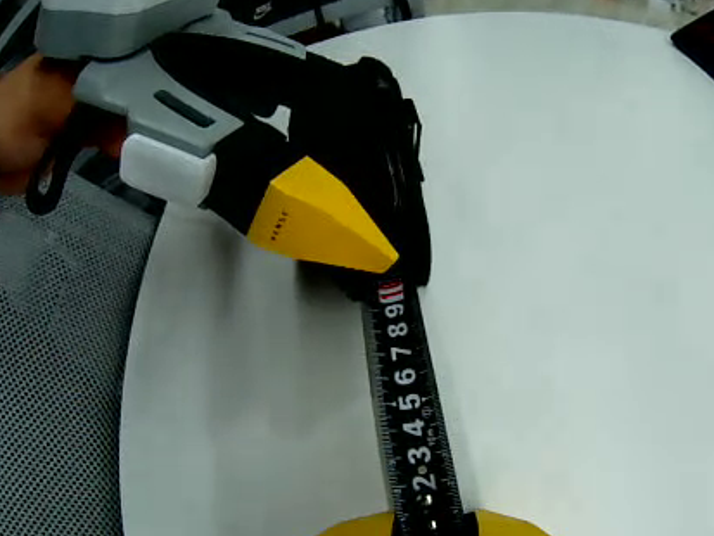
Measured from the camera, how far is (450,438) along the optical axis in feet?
0.412

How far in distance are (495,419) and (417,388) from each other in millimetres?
38

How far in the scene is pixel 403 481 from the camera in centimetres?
10.0

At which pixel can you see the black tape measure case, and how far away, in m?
(381,151), 0.137 m

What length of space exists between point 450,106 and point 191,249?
0.205 m

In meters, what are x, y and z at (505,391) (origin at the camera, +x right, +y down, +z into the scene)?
(0.058, 0.048, 0.129)

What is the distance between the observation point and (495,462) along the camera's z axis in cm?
11.5

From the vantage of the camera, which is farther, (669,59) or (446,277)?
(669,59)

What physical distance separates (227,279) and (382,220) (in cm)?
11.6

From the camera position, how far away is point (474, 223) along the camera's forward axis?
0.583 ft

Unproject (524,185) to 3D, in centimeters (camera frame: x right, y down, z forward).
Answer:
(8.9, -4.8, 18.3)

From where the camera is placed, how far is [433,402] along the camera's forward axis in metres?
0.112

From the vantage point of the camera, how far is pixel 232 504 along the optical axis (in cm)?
13.5

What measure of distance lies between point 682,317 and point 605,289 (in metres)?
0.043

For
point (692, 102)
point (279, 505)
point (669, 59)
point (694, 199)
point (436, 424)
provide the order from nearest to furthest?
point (436, 424) < point (279, 505) < point (694, 199) < point (692, 102) < point (669, 59)

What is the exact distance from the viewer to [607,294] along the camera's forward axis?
0.449ft

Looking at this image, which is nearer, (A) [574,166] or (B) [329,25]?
(A) [574,166]

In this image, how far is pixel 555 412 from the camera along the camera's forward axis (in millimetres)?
118
